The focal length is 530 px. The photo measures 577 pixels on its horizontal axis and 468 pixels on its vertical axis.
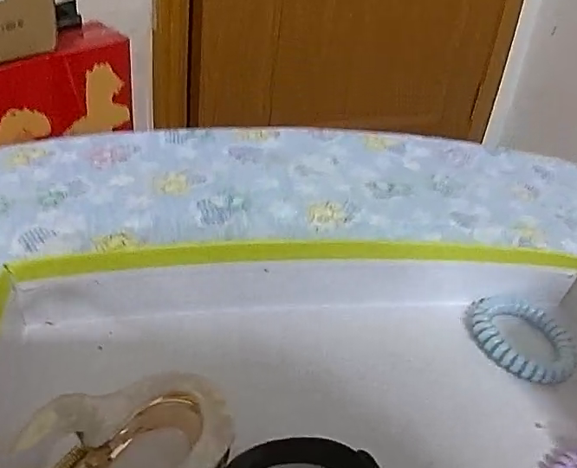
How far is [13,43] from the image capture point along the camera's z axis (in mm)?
612

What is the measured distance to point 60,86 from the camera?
673 mm

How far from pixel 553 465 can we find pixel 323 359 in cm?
10.2

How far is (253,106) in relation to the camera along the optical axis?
3.359 feet

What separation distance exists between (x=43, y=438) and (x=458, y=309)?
0.632ft

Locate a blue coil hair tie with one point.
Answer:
[521,341]

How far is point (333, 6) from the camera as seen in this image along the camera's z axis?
3.225ft

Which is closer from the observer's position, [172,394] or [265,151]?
[172,394]

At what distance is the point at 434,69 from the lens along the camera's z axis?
1214mm

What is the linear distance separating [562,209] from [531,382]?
0.20 metres

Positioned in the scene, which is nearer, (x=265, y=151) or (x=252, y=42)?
(x=265, y=151)

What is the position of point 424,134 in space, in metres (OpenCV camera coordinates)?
(0.344, -0.269, 1.331)

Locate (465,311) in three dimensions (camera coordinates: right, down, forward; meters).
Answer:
(0.085, 0.034, 0.246)

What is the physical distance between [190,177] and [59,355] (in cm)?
15.4

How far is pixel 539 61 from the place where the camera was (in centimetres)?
131.3

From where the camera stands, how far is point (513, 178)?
0.39 meters

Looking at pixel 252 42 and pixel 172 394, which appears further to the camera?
pixel 252 42

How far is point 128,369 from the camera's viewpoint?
0.19 meters
